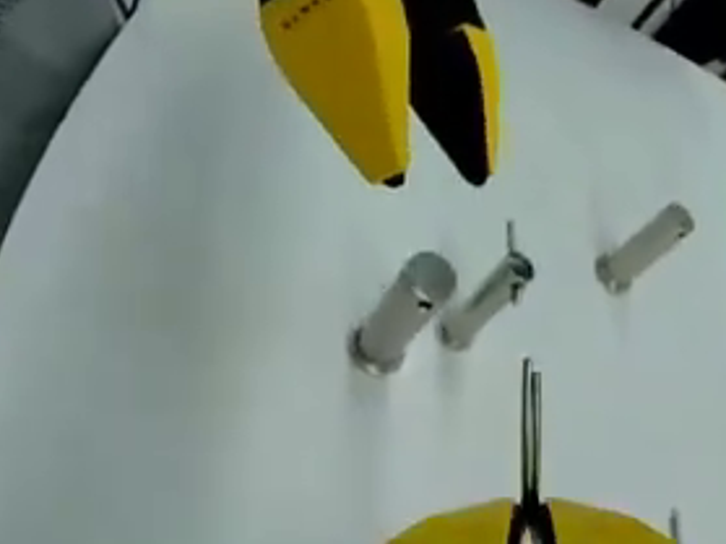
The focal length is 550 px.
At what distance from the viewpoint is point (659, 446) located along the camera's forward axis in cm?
25.2

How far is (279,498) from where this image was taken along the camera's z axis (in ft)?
0.635

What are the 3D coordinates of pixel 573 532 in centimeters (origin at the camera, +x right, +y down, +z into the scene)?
(3.6, 4.8, 8.7)

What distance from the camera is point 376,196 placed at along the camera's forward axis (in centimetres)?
28.2

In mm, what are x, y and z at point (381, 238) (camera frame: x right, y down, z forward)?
(9, -16, 270)

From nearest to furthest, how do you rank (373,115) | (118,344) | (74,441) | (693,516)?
1. (373,115)
2. (74,441)
3. (118,344)
4. (693,516)

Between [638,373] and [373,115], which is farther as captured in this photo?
[638,373]

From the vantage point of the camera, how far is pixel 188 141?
0.867ft

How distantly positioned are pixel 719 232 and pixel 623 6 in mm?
1781

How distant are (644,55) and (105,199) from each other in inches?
20.96

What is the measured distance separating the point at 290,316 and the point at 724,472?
0.834ft

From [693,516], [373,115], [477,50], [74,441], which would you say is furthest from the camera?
[693,516]

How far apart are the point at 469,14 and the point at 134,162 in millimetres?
175

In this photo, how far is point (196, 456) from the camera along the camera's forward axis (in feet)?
0.631

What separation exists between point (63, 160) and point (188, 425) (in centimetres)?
14.0

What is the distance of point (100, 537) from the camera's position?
0.542ft

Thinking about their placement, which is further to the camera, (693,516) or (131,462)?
(693,516)

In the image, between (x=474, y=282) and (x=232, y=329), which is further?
(x=474, y=282)

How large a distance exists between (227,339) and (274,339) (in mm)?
20

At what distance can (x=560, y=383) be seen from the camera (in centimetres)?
25.6

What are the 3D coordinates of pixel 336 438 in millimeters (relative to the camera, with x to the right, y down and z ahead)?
(-12, 65, 212)

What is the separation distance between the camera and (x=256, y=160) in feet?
0.890

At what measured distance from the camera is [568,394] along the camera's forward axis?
25.3 centimetres
